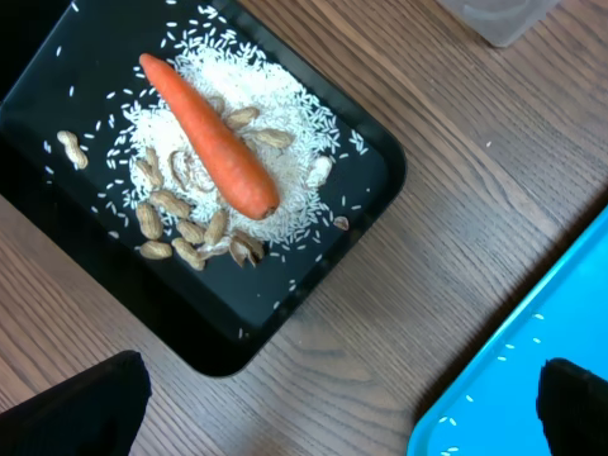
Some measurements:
Prompt: How much farther from the camera is the point at (37, 124) than the carrot at (210, 132)?
Response: ~0.06 m

Prompt: Please report the distance between the lens and the food scraps at (193, 228).
Response: ~0.29 m

Prompt: Check: the point at (550, 109) nearer than 0.5 m to camera?
Response: yes

